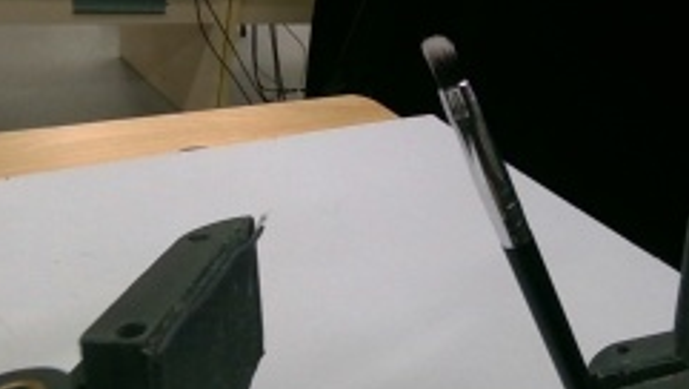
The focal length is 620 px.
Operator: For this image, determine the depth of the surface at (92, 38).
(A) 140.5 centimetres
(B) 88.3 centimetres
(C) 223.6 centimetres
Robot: C
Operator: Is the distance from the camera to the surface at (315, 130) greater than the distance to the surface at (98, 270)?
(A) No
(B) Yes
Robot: B
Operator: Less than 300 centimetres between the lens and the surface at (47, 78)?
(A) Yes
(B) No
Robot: A
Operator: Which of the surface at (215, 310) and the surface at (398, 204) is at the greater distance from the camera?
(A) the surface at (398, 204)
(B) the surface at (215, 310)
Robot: A
